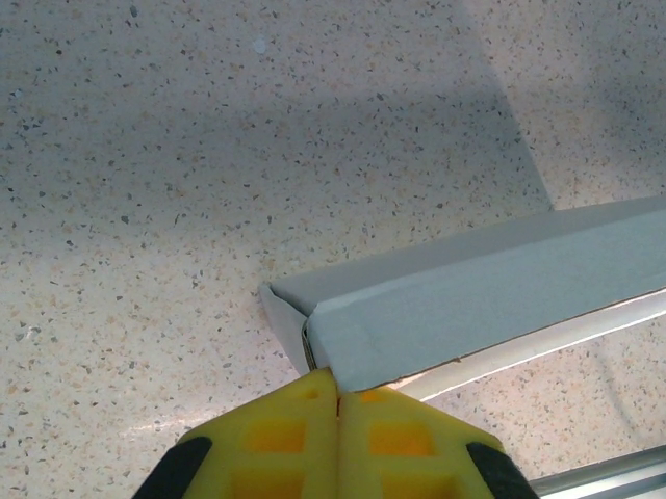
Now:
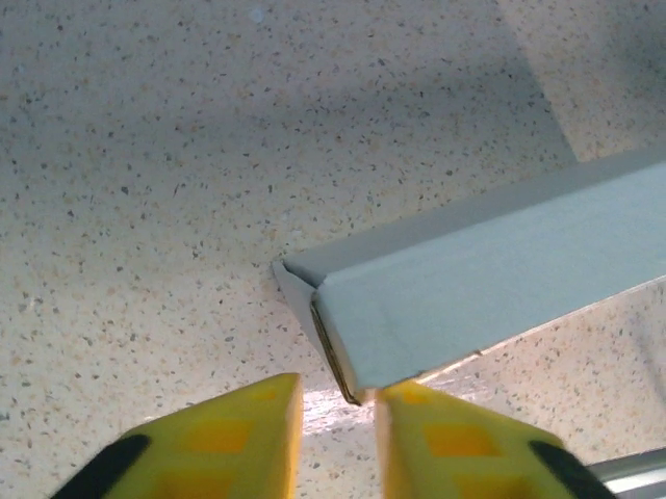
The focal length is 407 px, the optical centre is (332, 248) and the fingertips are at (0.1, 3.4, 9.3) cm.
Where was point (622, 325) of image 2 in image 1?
[589, 348]
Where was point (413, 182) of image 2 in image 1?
[406, 214]
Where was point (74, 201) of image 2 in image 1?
[73, 230]
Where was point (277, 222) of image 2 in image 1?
[275, 252]
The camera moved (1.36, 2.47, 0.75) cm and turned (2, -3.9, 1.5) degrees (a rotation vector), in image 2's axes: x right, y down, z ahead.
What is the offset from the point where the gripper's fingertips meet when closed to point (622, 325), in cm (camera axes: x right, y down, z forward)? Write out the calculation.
Same point in image 1: (589, 348)
Lens distortion: small
Without the rotation = (589, 348) rotated by (-2, 3.9, -1.5) degrees = (635, 361)
Shift in y = 361 - 325 = 36 px
Pixels from centre = 361 - 248 = 113 px
Depth = (focal length × move down - pixels from centre × move ahead) / shift = (407 × 2.47 - 113 × 0.75) / 36 = (1005.29 - 84.75) / 36 = 920.54 / 36 = 25.6 cm
Right of the camera ≈ 18.5 cm
Down from the camera ≈ 4.9 cm
Offset = (right, down, depth) - fingertips = (18.5, 4.9, 25.6) - (0.1, 3.4, 9.3) = (18.4, 1.5, 16.3) cm
Between the fingers? no
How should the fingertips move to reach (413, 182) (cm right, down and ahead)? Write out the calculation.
Same point in image 1: (406, 214)
Lens distortion: small
Without the rotation = (406, 214) rotated by (-2, 3.9, -1.5) degrees = (434, 226)
Shift in y = 226 - 182 = 44 px
Pixels from centre = 226 - 248 = -22 px
Depth = (focal length × move down - pixels from centre × move ahead) / shift = (407 × 2.47 - (-22) × 0.75) / 44 = (1005.29 - (-16.5)) / 44 = 1021.79 / 44 = 23.2 cm
Right of the camera = (x - centre x) × depth / focal length = (413 - 332) × 23.2 / 407 = 4.6 cm
Down from the camera = (y - centre y) × depth / focal length = (182 - 248) × 23.2 / 407 = -3.8 cm
Offset = (right, down, depth) - fingertips = (4.6, -3.8, 23.2) - (0.1, 3.4, 9.3) = (4.5, -7.2, 13.9) cm
Between the fingers? no
